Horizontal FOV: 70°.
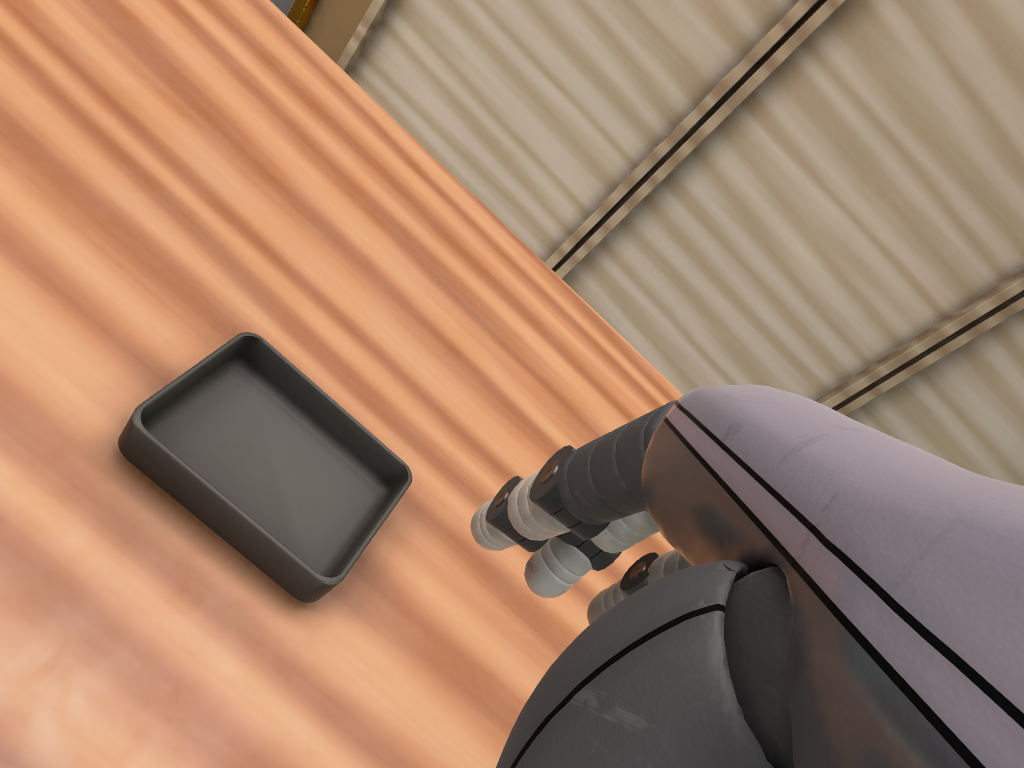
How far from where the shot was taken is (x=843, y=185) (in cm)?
102.7

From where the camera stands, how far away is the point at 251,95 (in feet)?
1.804

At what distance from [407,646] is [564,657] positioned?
0.307 meters

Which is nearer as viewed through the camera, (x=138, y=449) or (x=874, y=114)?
(x=138, y=449)

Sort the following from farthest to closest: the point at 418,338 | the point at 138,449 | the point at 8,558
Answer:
the point at 418,338 > the point at 138,449 > the point at 8,558

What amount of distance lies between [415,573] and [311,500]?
0.070 m

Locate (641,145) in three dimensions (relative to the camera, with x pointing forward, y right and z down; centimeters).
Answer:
(108.9, 19.4, -35.7)

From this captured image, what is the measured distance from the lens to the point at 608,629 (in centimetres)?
8.1

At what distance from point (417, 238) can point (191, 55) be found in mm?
207

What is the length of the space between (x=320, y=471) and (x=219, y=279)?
134mm

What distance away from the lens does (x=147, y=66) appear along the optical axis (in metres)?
0.495

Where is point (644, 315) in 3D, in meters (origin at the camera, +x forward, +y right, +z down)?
(1.227, 0.224, -0.116)

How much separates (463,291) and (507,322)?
0.044 metres

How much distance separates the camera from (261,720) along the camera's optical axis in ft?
1.005

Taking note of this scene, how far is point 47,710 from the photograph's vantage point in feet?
0.864

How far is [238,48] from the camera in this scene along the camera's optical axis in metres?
0.574

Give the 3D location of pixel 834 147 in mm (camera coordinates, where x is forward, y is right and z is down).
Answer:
(1006, 446, -327)

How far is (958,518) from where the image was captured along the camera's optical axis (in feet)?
0.200

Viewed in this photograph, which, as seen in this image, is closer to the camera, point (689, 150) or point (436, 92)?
point (689, 150)

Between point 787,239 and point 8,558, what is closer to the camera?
point 8,558

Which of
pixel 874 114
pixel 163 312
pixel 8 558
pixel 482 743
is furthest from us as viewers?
pixel 874 114

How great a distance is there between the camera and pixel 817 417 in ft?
0.319

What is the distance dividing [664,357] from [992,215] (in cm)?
50.6
